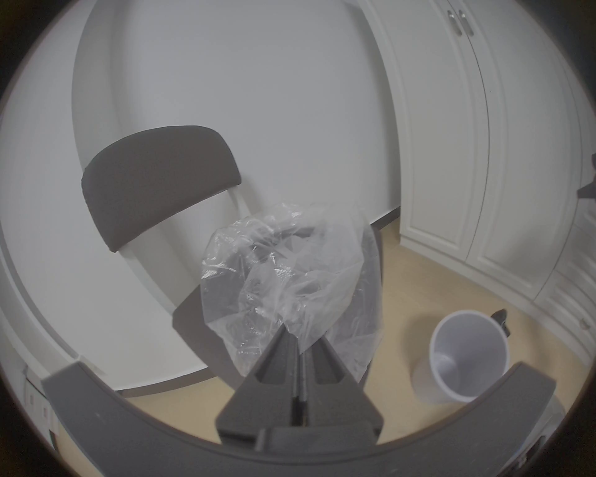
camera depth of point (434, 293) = 559 mm
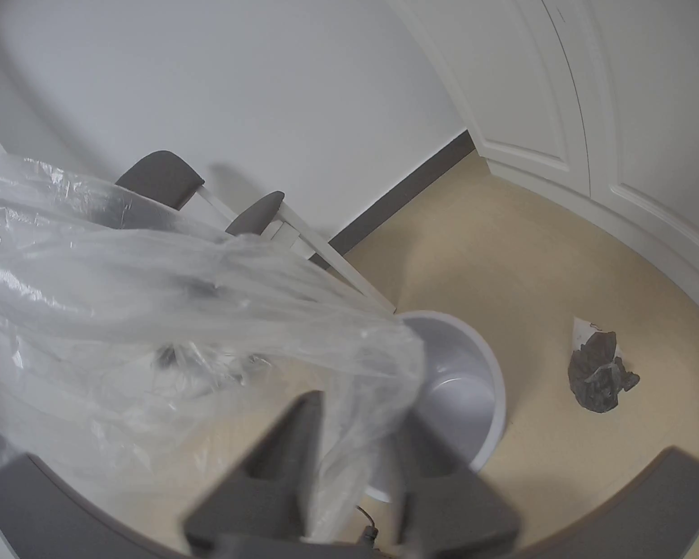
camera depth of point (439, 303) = 564 mm
